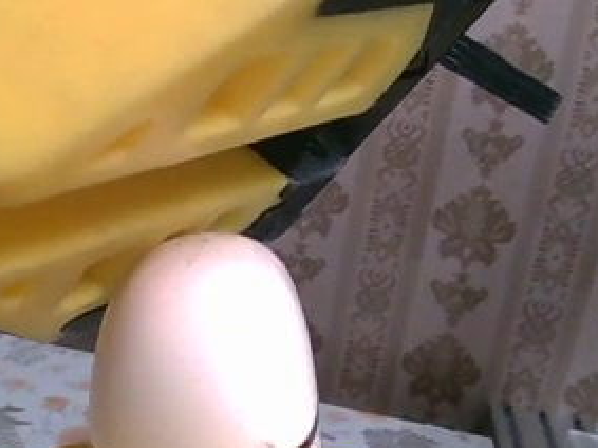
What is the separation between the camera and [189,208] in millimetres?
99

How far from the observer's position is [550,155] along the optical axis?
2.299 feet

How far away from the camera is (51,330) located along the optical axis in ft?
0.310

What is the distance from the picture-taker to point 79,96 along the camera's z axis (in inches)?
2.52

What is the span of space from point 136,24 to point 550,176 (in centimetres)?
67.6

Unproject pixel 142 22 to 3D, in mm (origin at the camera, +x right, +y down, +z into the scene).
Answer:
(-13, -16, 66)

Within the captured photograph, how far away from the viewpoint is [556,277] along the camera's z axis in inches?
28.67

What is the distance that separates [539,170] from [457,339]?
0.536ft

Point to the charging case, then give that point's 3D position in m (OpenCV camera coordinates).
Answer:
(201, 372), at (-0.009, 0.013, 0.071)

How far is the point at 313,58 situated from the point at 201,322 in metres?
0.029

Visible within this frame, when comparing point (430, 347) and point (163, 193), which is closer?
point (163, 193)

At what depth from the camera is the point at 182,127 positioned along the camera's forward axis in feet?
0.245

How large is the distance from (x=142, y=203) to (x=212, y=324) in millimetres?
24

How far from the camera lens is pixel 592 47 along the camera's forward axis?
674 millimetres

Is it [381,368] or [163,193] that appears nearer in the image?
[163,193]

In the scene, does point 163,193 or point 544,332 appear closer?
point 163,193

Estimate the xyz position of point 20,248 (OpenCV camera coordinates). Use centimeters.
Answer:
(-2.7, 0.2, 7.7)

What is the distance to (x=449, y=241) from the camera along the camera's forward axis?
2.389 ft
